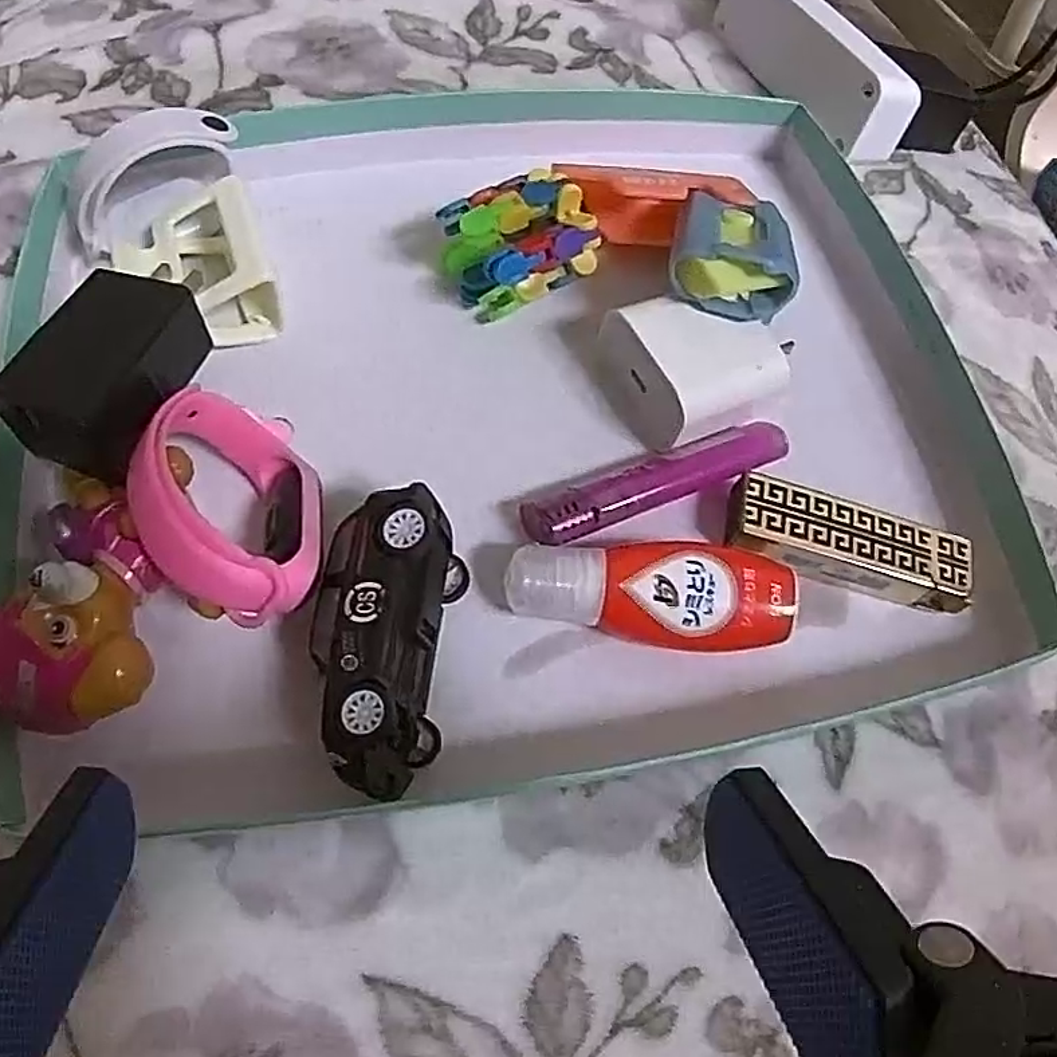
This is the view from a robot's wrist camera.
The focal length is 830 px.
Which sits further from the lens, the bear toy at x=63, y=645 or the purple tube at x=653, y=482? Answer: the purple tube
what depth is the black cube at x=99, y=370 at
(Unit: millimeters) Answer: ~194 mm
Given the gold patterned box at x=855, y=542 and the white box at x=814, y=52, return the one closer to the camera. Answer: the gold patterned box
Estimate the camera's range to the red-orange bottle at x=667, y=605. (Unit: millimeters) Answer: ~198 mm
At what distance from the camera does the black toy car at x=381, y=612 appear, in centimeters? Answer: ~18.5 cm
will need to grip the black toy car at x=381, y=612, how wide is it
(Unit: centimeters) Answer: ~3.0 cm
